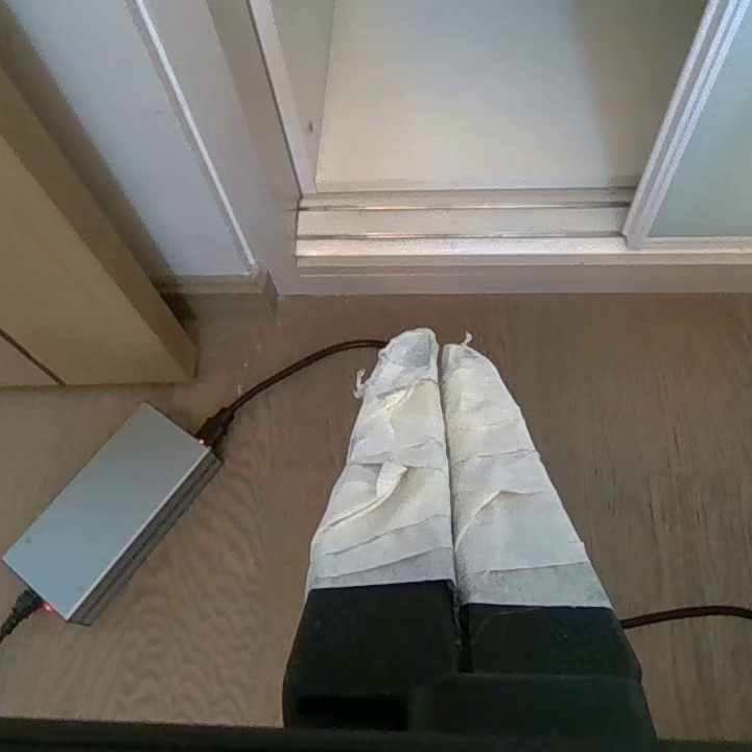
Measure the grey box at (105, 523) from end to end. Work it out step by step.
Physical span ≈ 20.4 cm
Edge pixels: (41, 596), (186, 432)
Span in the image = √((186 − 41)² + (596 − 432)²) = 219 px
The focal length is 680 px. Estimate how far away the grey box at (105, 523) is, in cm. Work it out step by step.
Distance = focal length × physical span / span in the image = 680 × 20.4 / 219 = 63.3 cm
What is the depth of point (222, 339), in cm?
81.4
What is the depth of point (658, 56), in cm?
85.2
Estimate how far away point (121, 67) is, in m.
0.513
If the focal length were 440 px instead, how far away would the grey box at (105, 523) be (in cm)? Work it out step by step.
Distance = focal length × physical span / span in the image = 440 × 20.4 / 219 = 41.0 cm
